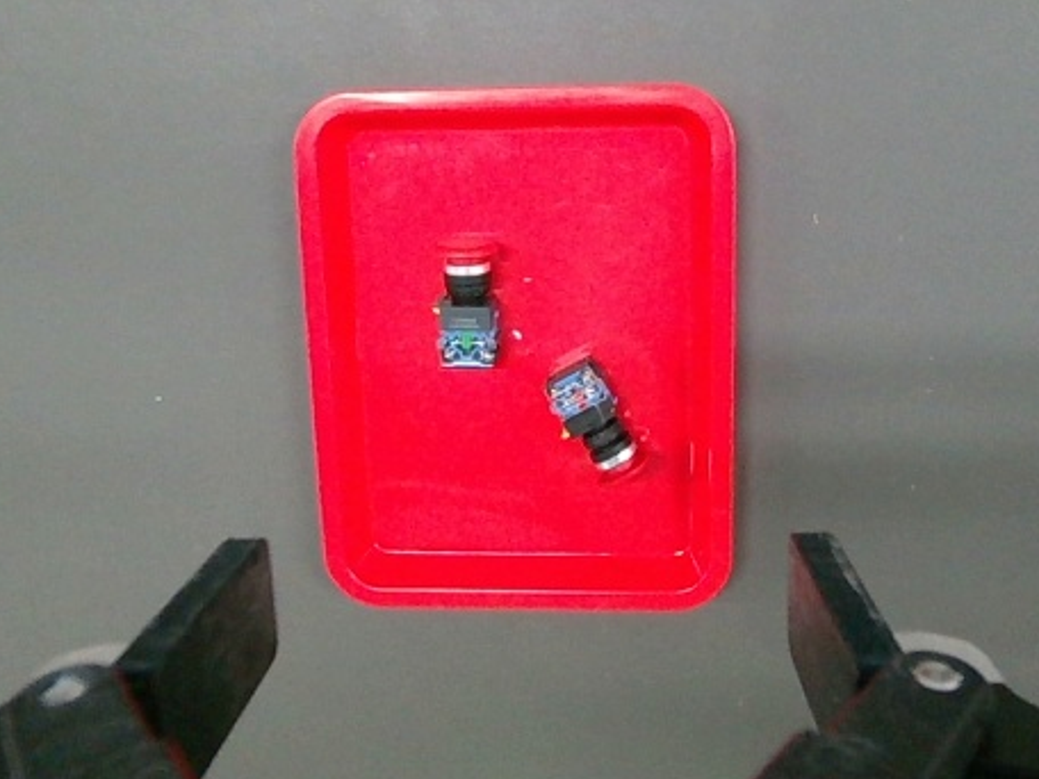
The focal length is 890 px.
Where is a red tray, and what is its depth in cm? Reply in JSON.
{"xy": [459, 502], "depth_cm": 59.4}
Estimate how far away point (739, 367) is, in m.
0.57
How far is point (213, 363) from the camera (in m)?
0.59
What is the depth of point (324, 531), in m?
0.58
